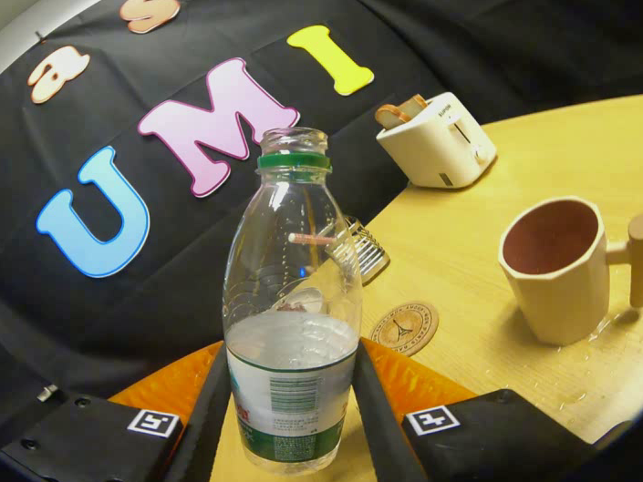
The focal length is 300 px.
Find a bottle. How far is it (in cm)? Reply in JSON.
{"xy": [291, 276], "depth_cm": 10.9}
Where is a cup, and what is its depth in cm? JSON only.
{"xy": [550, 249], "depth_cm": 18.5}
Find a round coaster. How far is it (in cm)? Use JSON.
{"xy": [404, 331], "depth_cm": 31.4}
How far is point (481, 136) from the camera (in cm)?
47.1
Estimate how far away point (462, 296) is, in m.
0.30
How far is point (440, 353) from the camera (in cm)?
25.0
